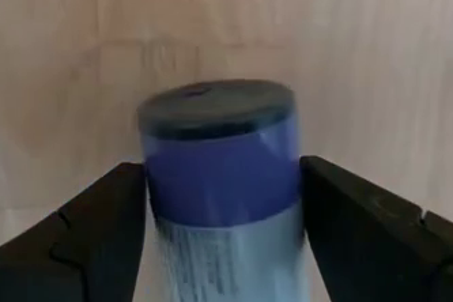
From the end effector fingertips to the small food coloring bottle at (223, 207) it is 24 mm.
